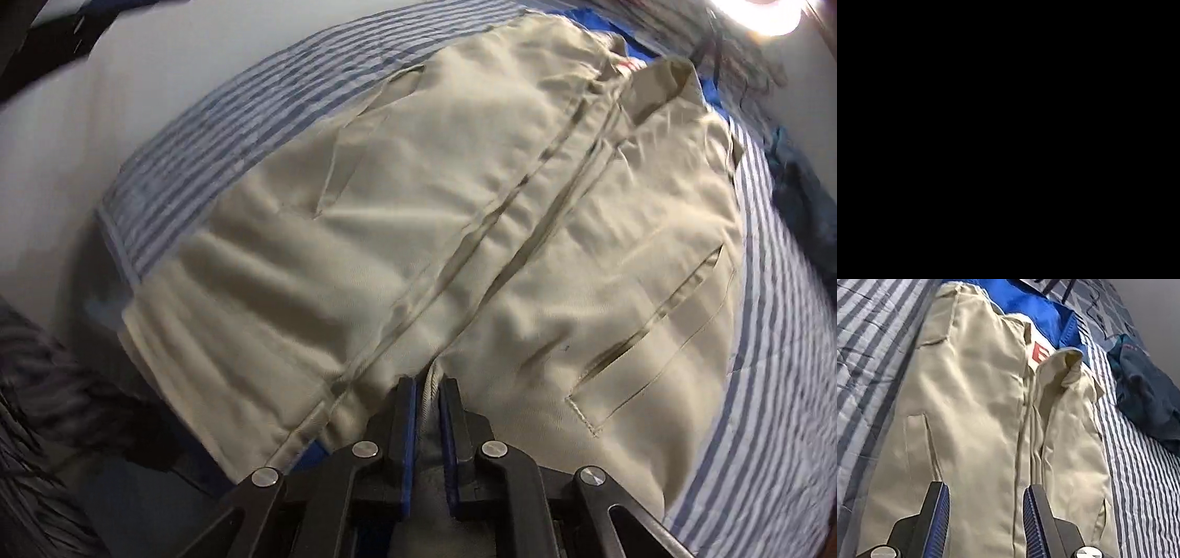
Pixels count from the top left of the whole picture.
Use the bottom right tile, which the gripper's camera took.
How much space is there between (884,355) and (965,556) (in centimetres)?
23.2

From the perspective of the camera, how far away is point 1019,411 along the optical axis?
373 mm

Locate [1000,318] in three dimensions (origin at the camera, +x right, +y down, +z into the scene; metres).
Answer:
(-0.010, -0.136, 0.432)

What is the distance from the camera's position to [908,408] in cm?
29.6

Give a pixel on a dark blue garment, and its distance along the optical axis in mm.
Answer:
(1153, 399), 668 mm

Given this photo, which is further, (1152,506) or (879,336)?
(1152,506)

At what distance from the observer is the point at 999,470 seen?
1.035 feet

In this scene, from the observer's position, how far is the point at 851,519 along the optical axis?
0.747 ft

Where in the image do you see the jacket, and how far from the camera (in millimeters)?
[983,447], 315 millimeters

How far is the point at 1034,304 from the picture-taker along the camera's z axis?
0.657m

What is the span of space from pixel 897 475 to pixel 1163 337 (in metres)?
2.048

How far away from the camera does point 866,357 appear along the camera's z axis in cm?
32.5

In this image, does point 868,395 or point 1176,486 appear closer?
point 868,395

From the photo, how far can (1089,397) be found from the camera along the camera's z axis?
1.726ft

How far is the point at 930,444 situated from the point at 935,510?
18.3 centimetres

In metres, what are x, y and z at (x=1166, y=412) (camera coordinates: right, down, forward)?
(0.360, -0.011, 0.682)

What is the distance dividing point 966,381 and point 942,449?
3.87 inches

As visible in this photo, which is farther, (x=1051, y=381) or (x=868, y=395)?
(x=1051, y=381)

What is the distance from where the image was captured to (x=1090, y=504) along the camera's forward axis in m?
0.396
